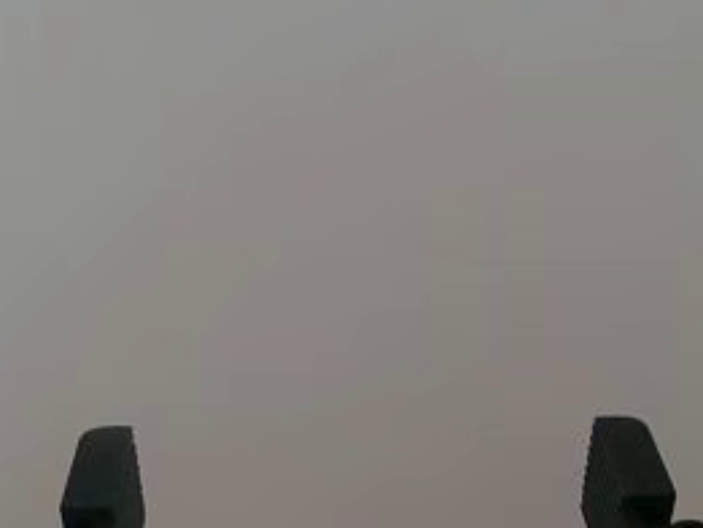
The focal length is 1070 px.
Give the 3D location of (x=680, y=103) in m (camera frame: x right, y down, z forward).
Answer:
(0.143, -0.070, 0.466)

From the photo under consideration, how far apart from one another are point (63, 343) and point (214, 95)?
109 millimetres

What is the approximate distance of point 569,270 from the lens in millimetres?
465

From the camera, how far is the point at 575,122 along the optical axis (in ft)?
1.48

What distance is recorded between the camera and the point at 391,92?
423mm

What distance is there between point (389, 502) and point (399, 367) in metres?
0.06

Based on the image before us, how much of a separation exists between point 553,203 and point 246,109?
0.458ft

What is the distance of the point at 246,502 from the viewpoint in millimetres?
434

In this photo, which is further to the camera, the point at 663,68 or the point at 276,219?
the point at 663,68

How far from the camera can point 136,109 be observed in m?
0.39

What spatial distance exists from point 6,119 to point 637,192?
0.868ft

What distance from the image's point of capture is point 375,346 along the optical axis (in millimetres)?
442

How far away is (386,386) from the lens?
44.7cm

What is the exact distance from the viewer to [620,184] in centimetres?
46.5

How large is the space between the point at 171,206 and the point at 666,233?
0.22 metres

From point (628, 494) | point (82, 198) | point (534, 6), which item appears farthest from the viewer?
point (534, 6)

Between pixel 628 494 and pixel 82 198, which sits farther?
pixel 82 198

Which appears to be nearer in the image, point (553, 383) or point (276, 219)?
point (276, 219)

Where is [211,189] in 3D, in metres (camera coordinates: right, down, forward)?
(-0.054, -0.028, 0.407)

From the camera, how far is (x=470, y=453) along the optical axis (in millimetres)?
465

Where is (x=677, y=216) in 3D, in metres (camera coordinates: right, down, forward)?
(0.146, -0.021, 0.477)

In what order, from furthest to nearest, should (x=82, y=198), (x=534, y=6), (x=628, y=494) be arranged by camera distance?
(x=534, y=6) > (x=82, y=198) > (x=628, y=494)

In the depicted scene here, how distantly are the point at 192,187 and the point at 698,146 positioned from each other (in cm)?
22.6
